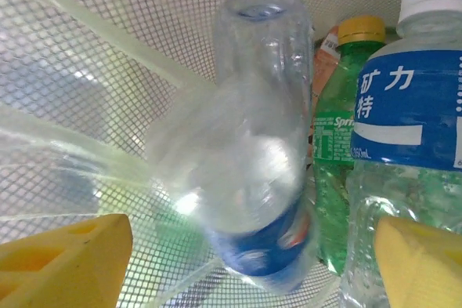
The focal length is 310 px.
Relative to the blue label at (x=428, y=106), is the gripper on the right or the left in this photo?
left
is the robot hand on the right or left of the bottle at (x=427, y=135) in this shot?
left
